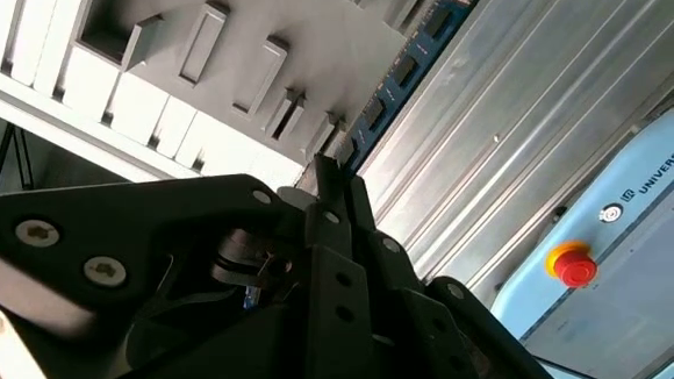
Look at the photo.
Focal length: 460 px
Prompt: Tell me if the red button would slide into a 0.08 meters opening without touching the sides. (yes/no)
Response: yes

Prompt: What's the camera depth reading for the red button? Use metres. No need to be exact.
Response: 0.36

